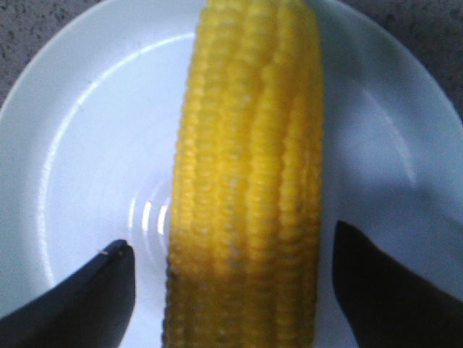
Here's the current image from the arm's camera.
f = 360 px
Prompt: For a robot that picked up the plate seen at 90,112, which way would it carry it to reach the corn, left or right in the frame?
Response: right

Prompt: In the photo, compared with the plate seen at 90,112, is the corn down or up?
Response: down

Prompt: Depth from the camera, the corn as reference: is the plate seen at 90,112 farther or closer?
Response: farther

